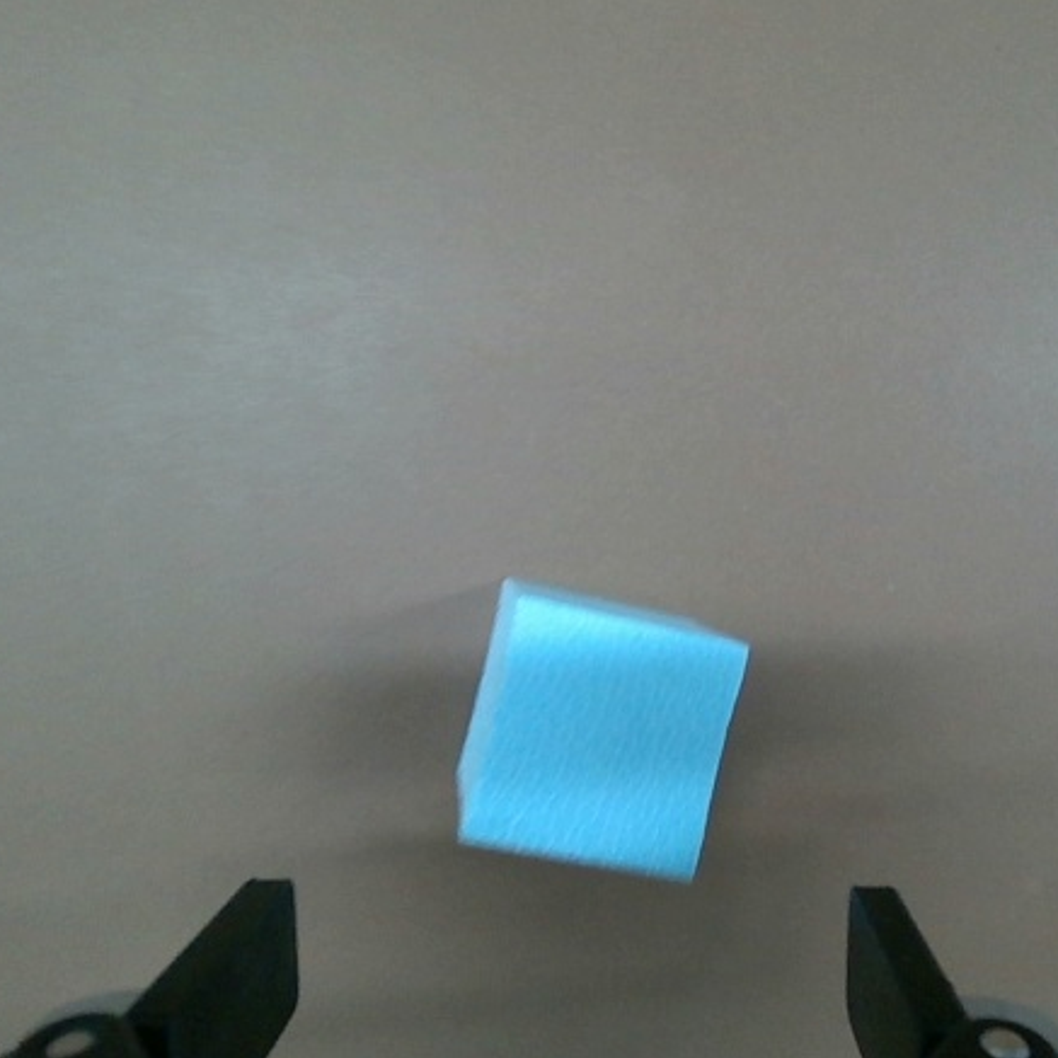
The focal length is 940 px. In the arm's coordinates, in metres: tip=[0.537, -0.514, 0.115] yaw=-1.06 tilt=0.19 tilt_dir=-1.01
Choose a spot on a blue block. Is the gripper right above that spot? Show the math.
Blue block: pixel (599, 732)
Where the gripper would land: (548, 807)
Gap right in the picture ≈ 0.012 m
Gap up in the picture ≈ 0.016 m
Picture right, in the arm's axes = (cos(yaw), sin(yaw)) = (cos(-1.06), sin(-1.06)) = (0.489, -0.872)
Picture up, in the arm's axes = (-sin(yaw), cos(yaw)) = (0.872, 0.489)
Move = gap right × picture right + gap up × picture up = 0.012 × (0.489, -0.872) + 0.016 × (0.872, 0.489) = (0.020, -0.003) m
Target = tip + move = (0.537, -0.514) + (0.020, -0.003) = (0.557, -0.517) m
Distance to move = √(0.020² + (-0.003)²) = 0.02022 m
Lined up (within 0.02 m)? 0.02022 ≥ 0.02, so no
